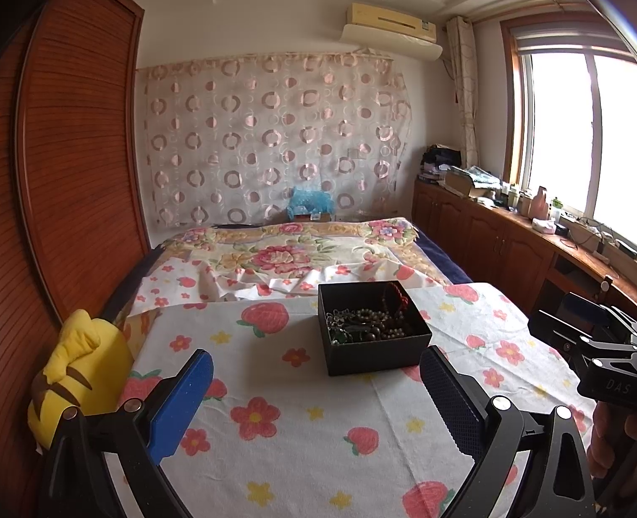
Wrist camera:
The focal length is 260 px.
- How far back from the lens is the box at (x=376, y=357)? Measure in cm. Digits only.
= 28.5
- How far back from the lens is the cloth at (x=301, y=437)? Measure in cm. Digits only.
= 21.9
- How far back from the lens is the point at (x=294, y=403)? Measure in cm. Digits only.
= 25.8
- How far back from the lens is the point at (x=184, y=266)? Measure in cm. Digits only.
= 101.4
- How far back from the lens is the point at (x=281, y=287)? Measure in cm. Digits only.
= 95.5
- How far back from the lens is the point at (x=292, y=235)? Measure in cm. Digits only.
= 141.3
